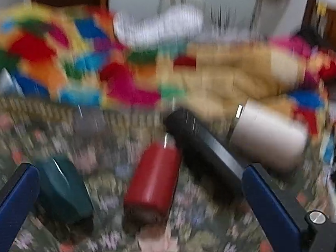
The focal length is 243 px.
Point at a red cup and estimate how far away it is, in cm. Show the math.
Pixel: (151, 177)
Endpoints: (132, 176), (176, 188)
Span in pixels = sqrt((176 - 132)^2 + (188 - 176)^2) = 46 px
Actual span ≈ 6.1 cm
Depth = focal length * actual span / span in pixels = 243 * 6.1 / 46 = 32.2 cm
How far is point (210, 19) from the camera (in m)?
2.187
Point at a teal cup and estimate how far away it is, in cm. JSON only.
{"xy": [64, 189], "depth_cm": 27.2}
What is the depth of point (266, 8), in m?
2.021
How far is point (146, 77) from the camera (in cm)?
78.1
